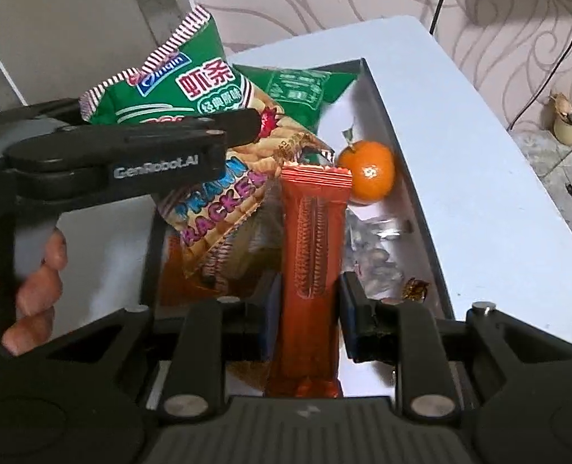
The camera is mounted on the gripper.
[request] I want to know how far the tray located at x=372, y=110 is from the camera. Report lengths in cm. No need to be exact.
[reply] Approximately 31 centimeters.
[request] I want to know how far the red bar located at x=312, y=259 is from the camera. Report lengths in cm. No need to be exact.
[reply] Approximately 13 centimeters.
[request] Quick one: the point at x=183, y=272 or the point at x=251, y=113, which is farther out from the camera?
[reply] The point at x=183, y=272.
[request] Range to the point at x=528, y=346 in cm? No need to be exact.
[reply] Approximately 7 centimeters.
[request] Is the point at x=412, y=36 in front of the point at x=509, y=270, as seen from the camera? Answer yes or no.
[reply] No.
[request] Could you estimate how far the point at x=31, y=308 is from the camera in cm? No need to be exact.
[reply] Approximately 17 centimeters.
